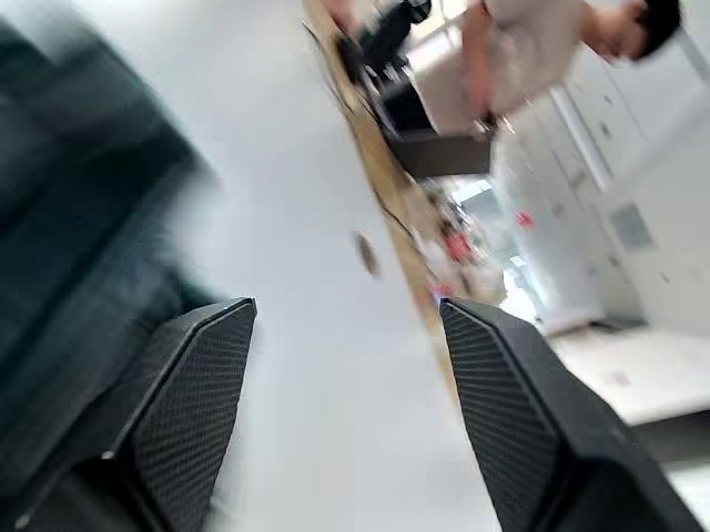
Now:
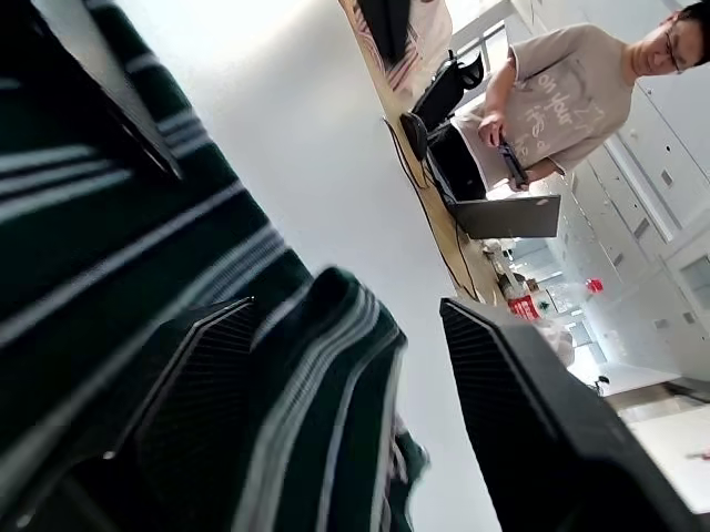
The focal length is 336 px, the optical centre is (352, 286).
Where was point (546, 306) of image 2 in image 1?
[481, 242]
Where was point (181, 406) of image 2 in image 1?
on the gripper
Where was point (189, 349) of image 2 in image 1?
on the gripper
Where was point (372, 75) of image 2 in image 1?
out of view
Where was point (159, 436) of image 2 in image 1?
on the gripper
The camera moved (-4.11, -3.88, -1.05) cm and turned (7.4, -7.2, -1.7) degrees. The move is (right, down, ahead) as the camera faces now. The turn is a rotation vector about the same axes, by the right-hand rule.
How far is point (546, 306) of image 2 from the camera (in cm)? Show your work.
In image 1: (481, 242)
Lens distortion: small
Corrected for the turn = (481, 242) rotated by (-7.4, 7.2, 1.7) degrees = (532, 289)
Disparity in y = 289 - 306 = -17 px
Pixels from centre = 289 - 286 = 3 px
Depth = (focal length · move down - pixels from centre · move ahead) / disparity = (336 · (-3.88) - 3 · (-1.05)) / (-17) = (-1303.68 - (-3.15)) / (-17) = -1300.53 / (-17) = 76.5 cm
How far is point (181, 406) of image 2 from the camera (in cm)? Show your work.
In image 1: it moves with the camera, so can't triangulate
Estimated depth ≈ 6.2 cm
